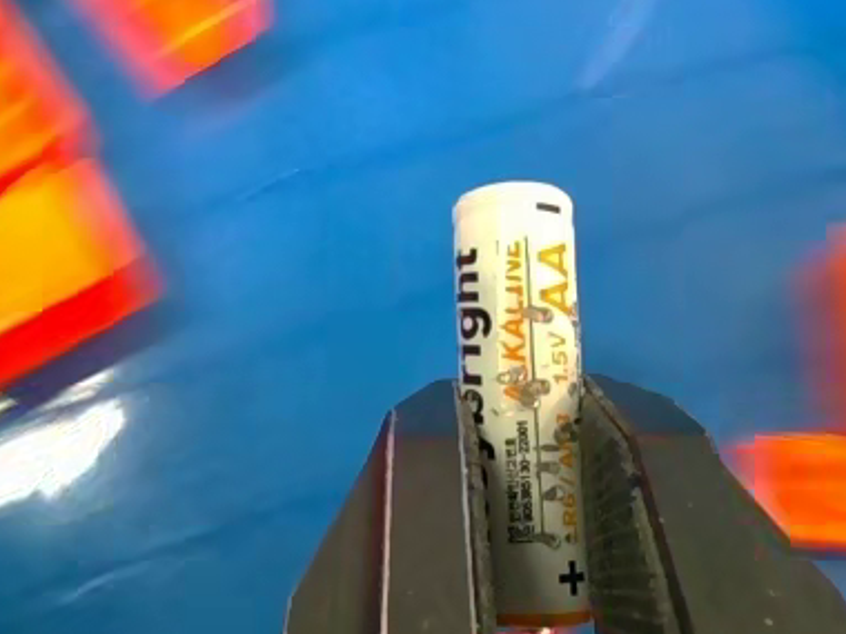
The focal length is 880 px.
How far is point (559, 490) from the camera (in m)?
0.091
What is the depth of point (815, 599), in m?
0.064
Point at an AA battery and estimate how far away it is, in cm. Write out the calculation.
Pixel: (515, 372)
Endpoints: (512, 183), (532, 625)
Apparent span = √((532 - 512)² + (625 - 183)²) = 442 px
Actual span ≈ 4.7 cm
Distance from the camera = focal length · actual span / apparent span = 880 · 4.7 / 442 = 9.4 cm
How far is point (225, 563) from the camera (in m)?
0.132
